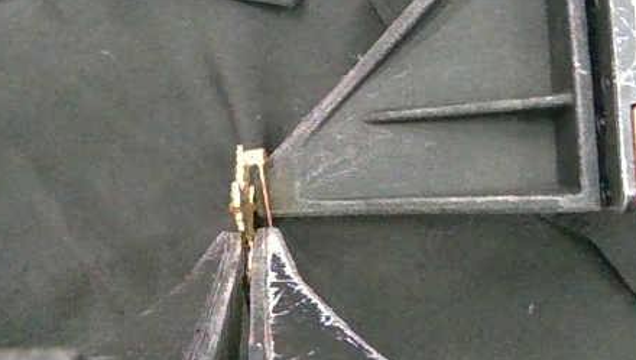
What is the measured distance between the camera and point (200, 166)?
0.181 meters

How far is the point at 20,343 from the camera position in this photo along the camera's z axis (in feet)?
0.501

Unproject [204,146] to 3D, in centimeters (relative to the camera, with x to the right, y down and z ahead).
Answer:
(-3.4, -1.0, 18.3)

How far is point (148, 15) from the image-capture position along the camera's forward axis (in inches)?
7.77

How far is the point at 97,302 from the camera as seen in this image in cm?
16.1

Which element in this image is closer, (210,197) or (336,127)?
(336,127)

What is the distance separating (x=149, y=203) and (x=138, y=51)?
0.165ft

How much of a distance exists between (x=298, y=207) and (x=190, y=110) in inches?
2.11

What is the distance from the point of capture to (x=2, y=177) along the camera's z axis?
0.554 feet

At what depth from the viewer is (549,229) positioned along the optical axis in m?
0.186

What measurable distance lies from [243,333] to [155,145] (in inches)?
3.65

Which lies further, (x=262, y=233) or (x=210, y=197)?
(x=210, y=197)

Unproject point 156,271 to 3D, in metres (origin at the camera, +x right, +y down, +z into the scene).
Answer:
(-0.044, 0.025, 0.169)

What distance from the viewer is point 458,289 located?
0.578 feet

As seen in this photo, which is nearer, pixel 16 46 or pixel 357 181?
pixel 357 181

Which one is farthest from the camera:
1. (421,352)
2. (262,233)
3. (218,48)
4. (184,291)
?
(218,48)

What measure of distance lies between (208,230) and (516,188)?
3.26 inches

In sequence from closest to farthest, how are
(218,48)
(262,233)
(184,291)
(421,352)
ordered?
(184,291) → (262,233) → (421,352) → (218,48)

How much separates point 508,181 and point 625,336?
65 mm

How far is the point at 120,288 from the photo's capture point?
6.46 inches

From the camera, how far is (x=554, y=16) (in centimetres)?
13.8

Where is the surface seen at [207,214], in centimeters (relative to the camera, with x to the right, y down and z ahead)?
(-3.2, 1.0, 17.6)
